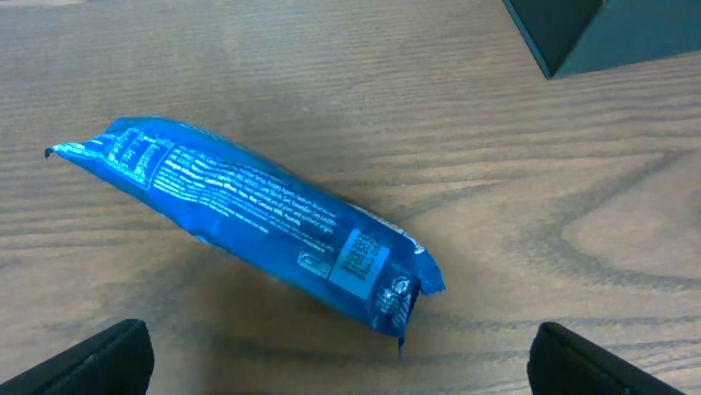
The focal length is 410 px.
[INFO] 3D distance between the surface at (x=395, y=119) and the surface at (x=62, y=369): 20 cm
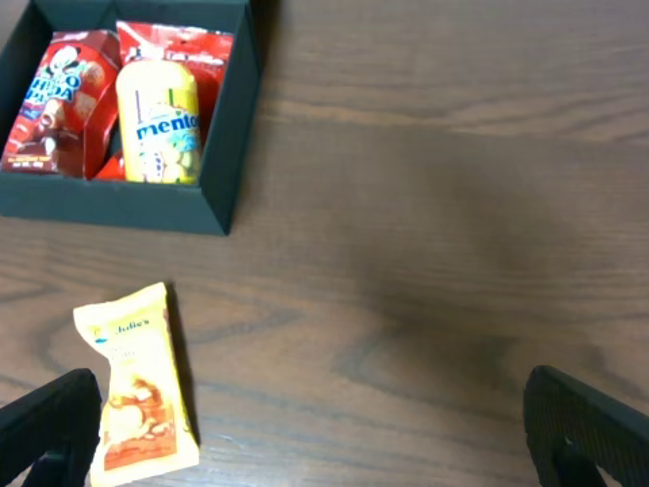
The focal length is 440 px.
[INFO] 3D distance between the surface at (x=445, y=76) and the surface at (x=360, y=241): 19 cm
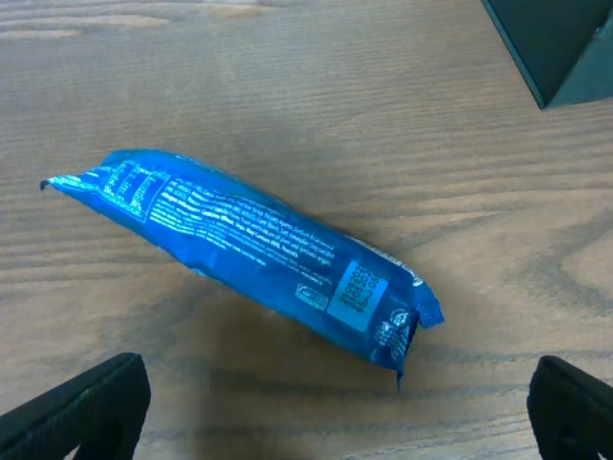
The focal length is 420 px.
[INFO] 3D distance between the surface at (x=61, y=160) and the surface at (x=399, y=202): 19 cm
